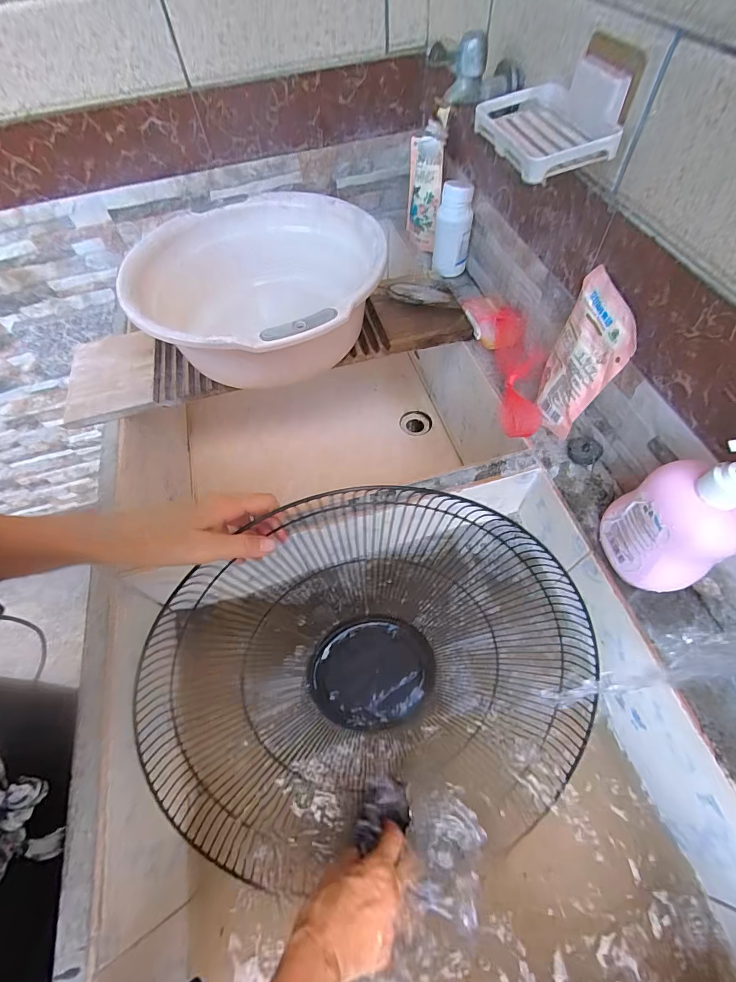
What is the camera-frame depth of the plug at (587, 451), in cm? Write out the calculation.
Edges: (566, 451), (603, 451)
Real span across the line of sight ≈ 4.2 cm
Span in the image = 603 - 566 = 37 px
Focal length ≈ 410 px
Distance from the camera = focal length * real span / span in the image = 410 * 4.2 / 37 = 46.5 cm
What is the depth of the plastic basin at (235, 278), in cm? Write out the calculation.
Edges: (116, 278), (382, 278)
Real span across the line of sight ≈ 35.4 cm
Span in the image = 382 - 116 = 266 px
Distance from the camera = focal length * real span / span in the image = 410 * 35.4 / 266 = 54.6 cm
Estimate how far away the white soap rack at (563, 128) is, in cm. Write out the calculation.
Edges: (489, 143), (631, 78)
Real span across the line of sight ≈ 13.4 cm
Span in the image = sqrt((631 - 489)^2 + (143 - 78)^2) = 156 px
Distance from the camera = focal length * real span / span in the image = 410 * 13.4 / 156 = 35.2 cm
